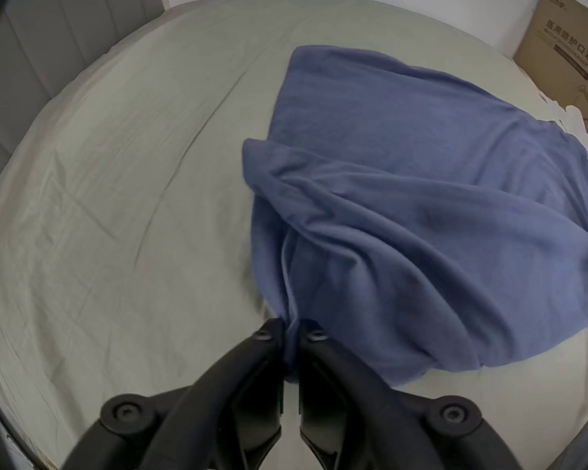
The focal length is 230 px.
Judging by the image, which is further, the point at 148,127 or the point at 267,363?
the point at 148,127

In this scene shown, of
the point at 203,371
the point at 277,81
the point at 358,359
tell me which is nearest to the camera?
the point at 358,359

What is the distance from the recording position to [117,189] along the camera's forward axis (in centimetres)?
14.4

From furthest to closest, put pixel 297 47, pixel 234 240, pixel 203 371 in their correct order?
pixel 297 47, pixel 234 240, pixel 203 371

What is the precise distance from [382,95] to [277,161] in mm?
144

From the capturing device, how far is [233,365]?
0.226 feet

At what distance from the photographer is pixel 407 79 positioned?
0.648 ft

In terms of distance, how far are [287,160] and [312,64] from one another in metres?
0.15

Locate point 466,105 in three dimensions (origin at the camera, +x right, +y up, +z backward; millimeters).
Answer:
(212, 155, -193)

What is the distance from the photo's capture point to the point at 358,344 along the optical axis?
10.8 centimetres

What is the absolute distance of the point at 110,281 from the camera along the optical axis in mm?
117

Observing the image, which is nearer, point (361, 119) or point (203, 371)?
point (203, 371)

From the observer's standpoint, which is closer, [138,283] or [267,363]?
[267,363]

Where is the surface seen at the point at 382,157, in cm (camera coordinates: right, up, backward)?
(6.8, 5.8, -15.7)

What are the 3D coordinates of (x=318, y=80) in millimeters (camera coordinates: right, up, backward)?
(26, 156, -193)

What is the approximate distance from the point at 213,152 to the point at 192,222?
5.9cm

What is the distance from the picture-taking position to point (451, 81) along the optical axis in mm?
201

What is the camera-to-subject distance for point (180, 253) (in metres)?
0.13

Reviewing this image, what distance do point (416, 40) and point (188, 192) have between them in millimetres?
492

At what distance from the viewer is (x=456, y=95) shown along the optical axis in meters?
0.20

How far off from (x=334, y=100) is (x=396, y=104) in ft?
0.21

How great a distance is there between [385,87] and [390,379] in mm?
253

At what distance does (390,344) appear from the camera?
0.11m
